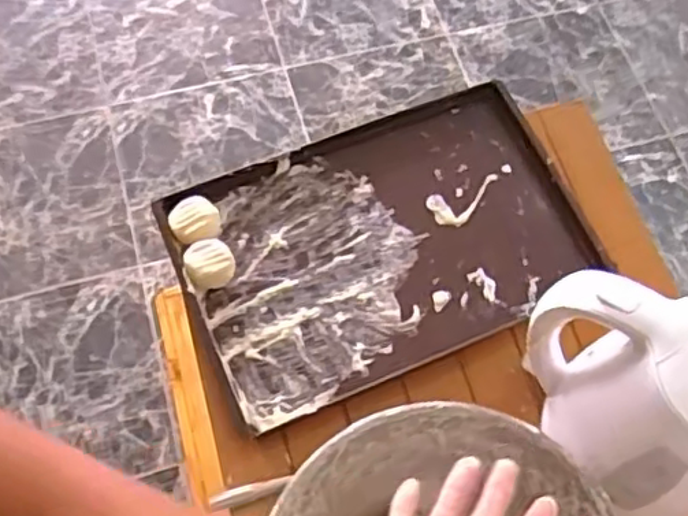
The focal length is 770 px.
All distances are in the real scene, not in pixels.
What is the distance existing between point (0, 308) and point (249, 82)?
0.684 m

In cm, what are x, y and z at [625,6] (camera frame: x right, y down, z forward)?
(67.2, -60.0, 181.0)

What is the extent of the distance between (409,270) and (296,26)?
118.6cm

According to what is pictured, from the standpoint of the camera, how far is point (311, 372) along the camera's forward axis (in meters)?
0.667

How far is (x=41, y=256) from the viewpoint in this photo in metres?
1.517

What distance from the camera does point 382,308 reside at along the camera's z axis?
0.696 m

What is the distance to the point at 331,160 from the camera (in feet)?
2.446

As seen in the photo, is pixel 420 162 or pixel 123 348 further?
pixel 123 348

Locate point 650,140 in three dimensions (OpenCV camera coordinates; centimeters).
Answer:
(66.6, -25.6, 165.2)

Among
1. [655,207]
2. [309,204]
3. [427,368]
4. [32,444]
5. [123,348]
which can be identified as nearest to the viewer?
[32,444]

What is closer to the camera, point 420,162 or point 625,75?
point 420,162

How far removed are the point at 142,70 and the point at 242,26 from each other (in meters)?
0.246

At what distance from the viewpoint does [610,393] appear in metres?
0.530

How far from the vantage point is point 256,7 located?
1.774m

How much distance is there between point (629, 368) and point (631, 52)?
4.717ft

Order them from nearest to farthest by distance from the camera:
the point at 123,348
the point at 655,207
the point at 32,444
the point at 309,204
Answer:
the point at 32,444, the point at 309,204, the point at 123,348, the point at 655,207

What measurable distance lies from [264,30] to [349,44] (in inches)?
7.65

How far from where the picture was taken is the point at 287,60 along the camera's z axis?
1.718 m

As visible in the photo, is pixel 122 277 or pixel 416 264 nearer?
pixel 416 264

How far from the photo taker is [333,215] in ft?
2.381

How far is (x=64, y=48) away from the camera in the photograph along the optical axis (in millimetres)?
1715

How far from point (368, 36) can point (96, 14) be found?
0.612 m

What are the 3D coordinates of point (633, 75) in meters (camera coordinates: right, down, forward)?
(0.654, -0.410, 1.713)
